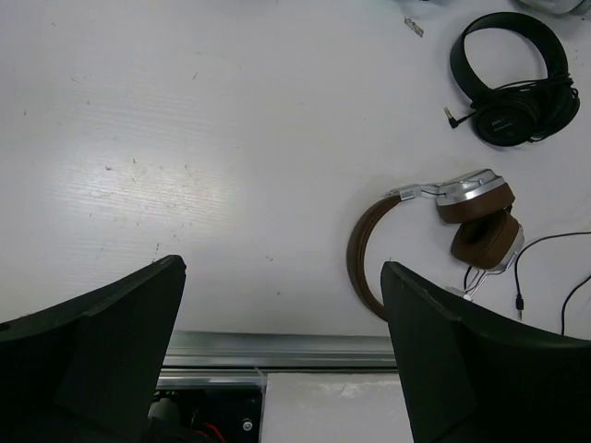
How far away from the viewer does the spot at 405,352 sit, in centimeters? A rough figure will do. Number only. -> 12
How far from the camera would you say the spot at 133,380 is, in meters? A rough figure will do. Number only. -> 0.11
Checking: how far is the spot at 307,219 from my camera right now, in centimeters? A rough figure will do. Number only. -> 41
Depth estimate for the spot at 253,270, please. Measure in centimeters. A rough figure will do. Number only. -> 40
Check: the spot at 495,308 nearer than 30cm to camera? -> no
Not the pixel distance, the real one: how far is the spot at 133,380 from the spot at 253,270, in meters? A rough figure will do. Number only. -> 0.29
